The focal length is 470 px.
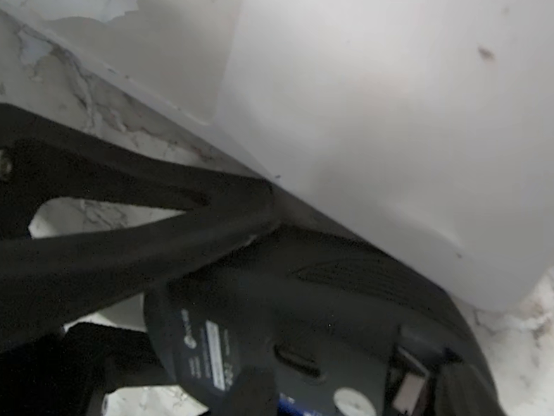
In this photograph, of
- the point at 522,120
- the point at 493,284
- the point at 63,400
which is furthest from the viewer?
the point at 63,400

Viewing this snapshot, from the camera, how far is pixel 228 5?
0.11 m

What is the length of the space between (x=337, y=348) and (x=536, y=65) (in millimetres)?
70

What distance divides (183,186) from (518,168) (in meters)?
0.08

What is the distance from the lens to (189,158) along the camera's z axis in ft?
0.47

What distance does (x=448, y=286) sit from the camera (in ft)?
0.37

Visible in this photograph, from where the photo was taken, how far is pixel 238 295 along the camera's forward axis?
0.12 m

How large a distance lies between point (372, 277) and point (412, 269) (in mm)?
12

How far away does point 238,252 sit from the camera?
118mm

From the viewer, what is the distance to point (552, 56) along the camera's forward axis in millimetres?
79

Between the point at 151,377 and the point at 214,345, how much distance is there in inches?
2.39

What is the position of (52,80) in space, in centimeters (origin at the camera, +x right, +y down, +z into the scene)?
(-6.9, -3.8, 15.6)

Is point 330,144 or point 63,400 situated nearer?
point 330,144

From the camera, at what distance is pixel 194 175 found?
0.416 ft

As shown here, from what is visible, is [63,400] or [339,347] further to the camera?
[63,400]

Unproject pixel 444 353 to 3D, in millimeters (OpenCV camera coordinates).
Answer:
(36, 28, 101)

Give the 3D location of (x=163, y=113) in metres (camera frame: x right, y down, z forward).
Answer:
(-0.029, -0.024, 0.130)

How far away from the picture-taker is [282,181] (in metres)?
0.12

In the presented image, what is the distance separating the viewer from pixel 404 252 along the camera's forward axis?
115 millimetres

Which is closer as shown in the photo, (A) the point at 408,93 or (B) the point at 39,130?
(A) the point at 408,93

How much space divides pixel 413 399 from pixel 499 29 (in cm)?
7.4

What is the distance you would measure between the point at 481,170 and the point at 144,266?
73 millimetres

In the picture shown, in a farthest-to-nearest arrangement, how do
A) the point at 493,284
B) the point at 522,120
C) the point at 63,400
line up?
the point at 63,400, the point at 493,284, the point at 522,120
